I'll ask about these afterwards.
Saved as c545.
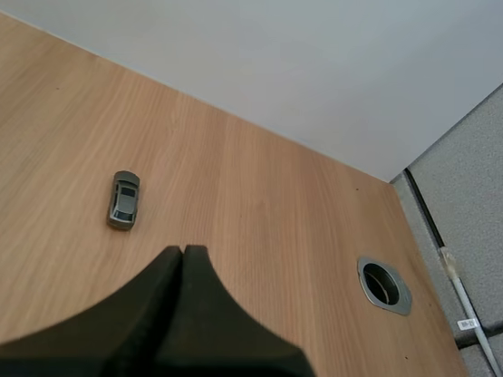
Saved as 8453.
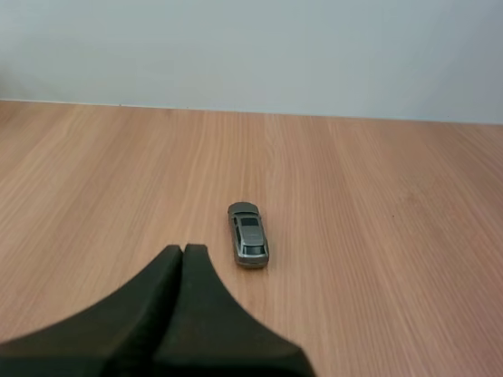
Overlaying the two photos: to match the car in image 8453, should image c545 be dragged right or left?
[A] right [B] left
A
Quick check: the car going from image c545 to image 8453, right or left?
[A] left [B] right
B
